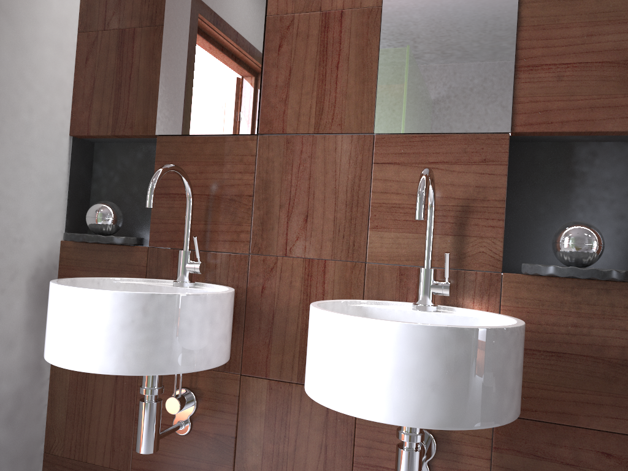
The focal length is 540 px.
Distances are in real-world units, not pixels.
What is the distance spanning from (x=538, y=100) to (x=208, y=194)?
2.80ft

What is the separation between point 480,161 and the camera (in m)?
1.26

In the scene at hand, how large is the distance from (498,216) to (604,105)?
0.32 metres

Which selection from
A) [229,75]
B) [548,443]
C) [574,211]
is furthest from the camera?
[229,75]

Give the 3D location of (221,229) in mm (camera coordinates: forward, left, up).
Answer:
(1466, 250, 17)

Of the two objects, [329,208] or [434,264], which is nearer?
[434,264]

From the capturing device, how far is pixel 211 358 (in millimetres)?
1189

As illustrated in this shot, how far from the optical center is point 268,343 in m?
1.41

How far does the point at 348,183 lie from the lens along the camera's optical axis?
1.36 meters

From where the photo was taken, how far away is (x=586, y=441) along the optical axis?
1.16m

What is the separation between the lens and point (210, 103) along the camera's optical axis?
1.49 meters

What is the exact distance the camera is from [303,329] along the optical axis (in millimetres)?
1375

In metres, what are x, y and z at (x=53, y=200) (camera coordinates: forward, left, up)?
(1.60, 0.77, 0.10)

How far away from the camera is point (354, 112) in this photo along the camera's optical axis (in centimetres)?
136

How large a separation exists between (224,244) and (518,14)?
2.99 ft

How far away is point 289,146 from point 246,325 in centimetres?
48

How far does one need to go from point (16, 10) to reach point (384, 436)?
1456 mm

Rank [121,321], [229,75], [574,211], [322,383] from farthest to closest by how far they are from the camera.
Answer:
1. [229,75]
2. [574,211]
3. [121,321]
4. [322,383]

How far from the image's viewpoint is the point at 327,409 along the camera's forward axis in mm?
1345

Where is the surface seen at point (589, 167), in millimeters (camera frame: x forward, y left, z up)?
(1285, -651, 162)

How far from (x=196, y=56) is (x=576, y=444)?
1343 mm

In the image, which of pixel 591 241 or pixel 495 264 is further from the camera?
pixel 495 264

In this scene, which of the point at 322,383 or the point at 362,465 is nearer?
the point at 322,383
